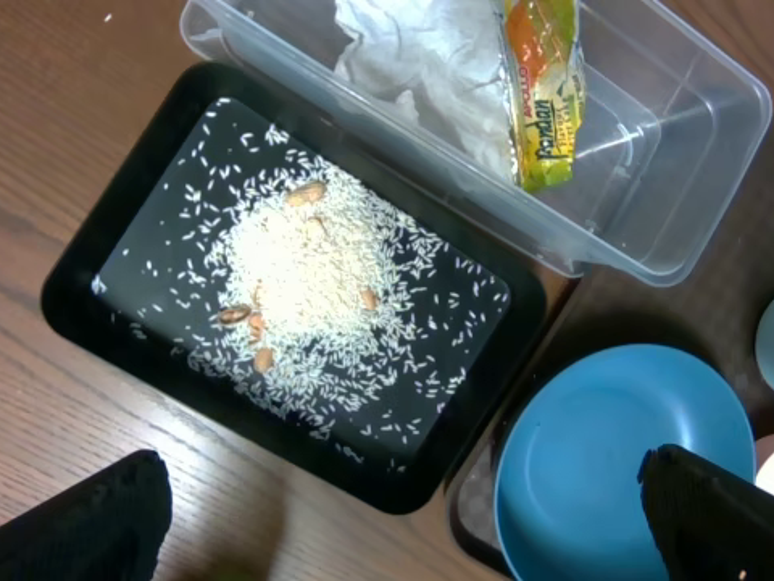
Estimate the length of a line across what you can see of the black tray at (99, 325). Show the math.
Real size ≈ 30.0 cm
Edge pixels: (114, 176), (495, 403)
Size in the image = √((495 - 114)² + (403 - 176)²) = 443 px
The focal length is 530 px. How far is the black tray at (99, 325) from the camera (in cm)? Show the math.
Distance from the camera = focal length × real size / size in the image = 530 × 30.0 / 443 = 35.9 cm
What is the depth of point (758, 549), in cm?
6.7
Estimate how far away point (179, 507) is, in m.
0.358
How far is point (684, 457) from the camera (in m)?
0.085
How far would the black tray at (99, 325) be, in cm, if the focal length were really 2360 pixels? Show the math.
Distance from the camera = focal length × real size / size in the image = 2360 × 30.0 / 443 = 159.8 cm
